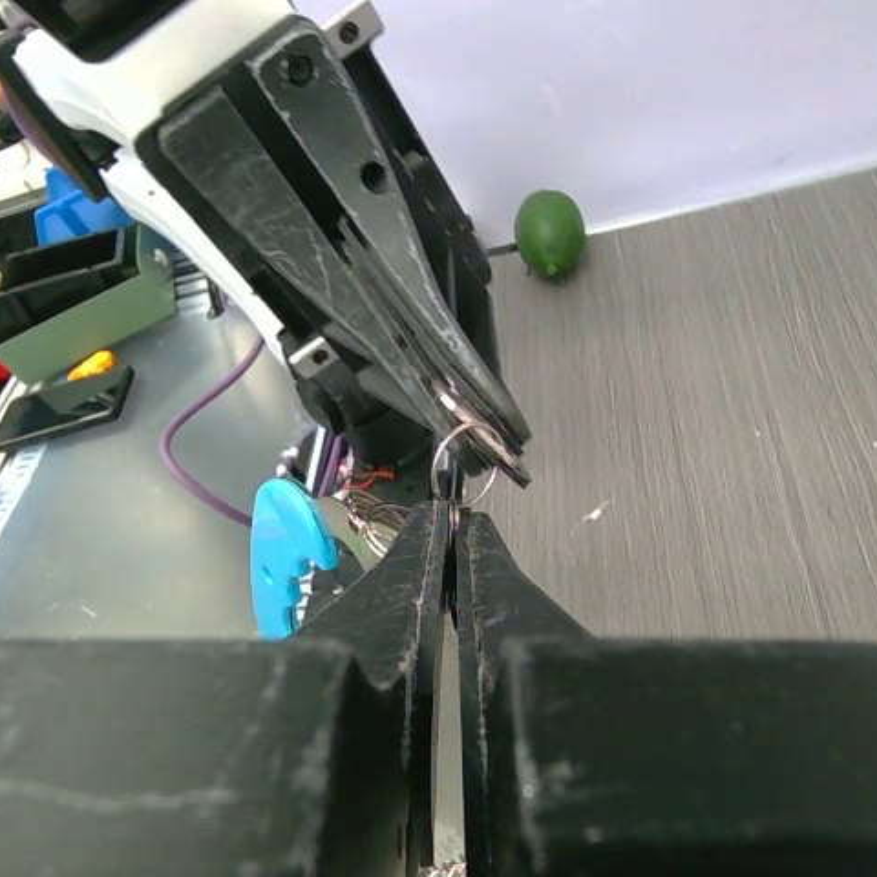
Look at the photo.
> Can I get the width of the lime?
approximately 6.2 centimetres
